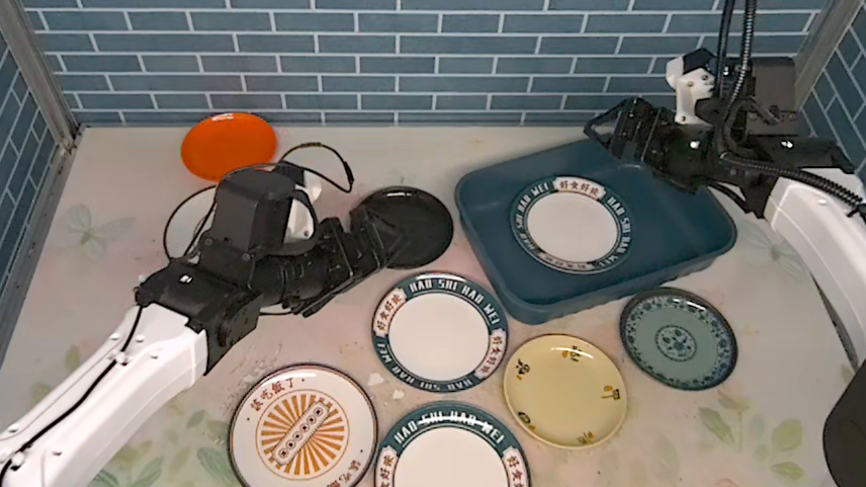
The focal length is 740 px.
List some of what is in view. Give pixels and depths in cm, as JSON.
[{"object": "orange sunburst plate", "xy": [301, 434], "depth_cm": 89.9}, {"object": "green blue floral plate", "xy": [680, 338], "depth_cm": 99.3}, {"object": "yellow floral plate", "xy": [561, 389], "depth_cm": 94.6}]
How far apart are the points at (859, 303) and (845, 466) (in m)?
0.113
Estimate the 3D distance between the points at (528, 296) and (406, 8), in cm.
46.0
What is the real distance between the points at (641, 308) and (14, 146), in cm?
95.7
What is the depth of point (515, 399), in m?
0.929
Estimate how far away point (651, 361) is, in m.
0.967
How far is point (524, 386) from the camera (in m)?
0.946
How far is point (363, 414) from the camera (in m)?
0.913
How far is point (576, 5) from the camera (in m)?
1.101
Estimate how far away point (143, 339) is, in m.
0.542
